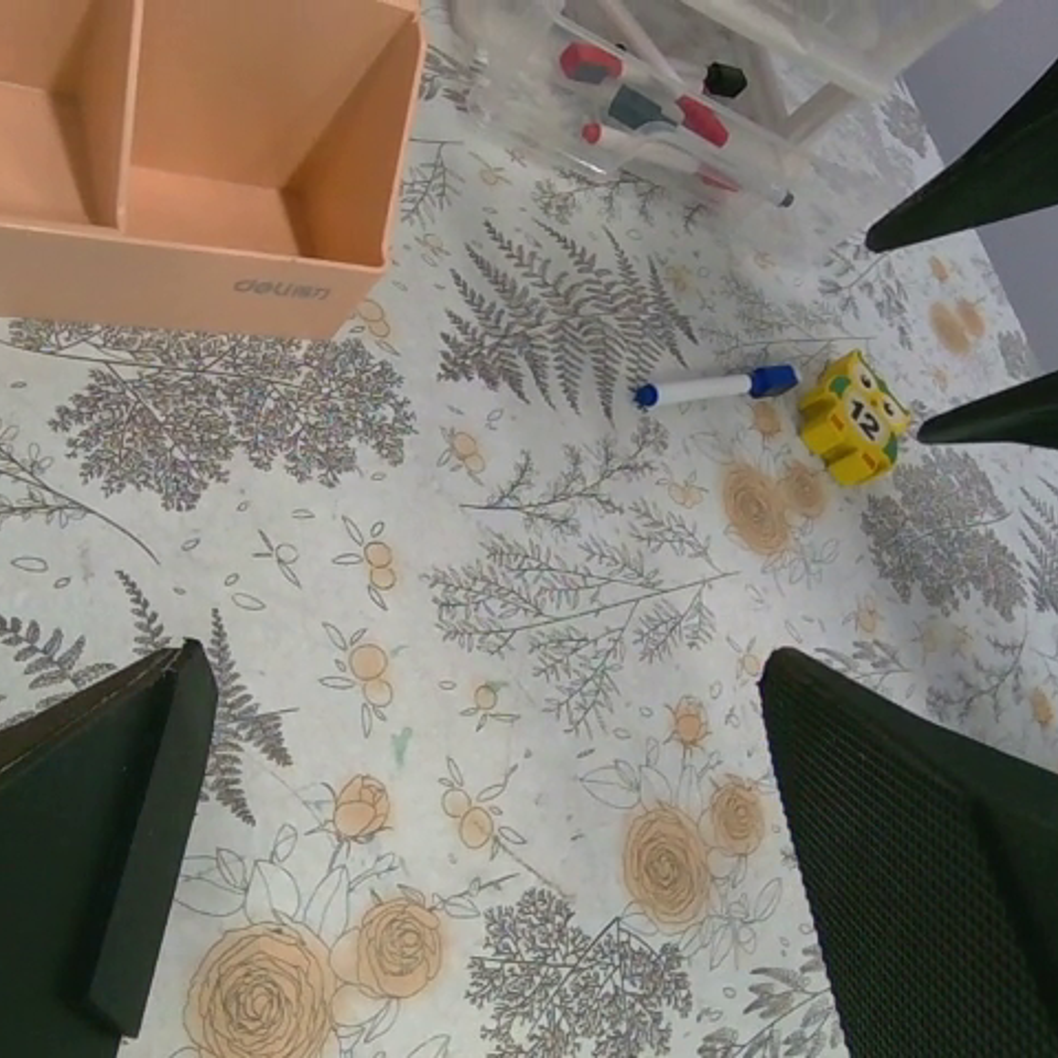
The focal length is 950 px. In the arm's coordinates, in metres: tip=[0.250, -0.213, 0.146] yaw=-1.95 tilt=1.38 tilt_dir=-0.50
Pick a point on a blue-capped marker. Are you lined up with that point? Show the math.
Blue-capped marker: pixel (768, 380)
Going straight down, the gripper lands at: (208, 805)
Error right in the picture ≈ 0.233 m
Error up in the picture ≈ 0.224 m
Picture right, in the arm's axes = (cos(yaw), sin(yaw)) = (cos(-1.95), sin(-1.95)) = (-0.370, -0.929)
Picture up, in the arm's axes = (-sin(yaw), cos(yaw)) = (0.929, -0.370)
Move = error right × picture right + error up × picture up = 0.233 × (-0.370, -0.929) + 0.224 × (0.929, -0.370) = (0.122, -0.299) m
Target = tip + move = (0.250, -0.213) + (0.122, -0.299) = (0.372, -0.512) m
Length of the move = √(0.122² + (-0.299)²) = 0.323 m
Lined up (within 0.02 m)? 0.323 ≥ 0.02, so no
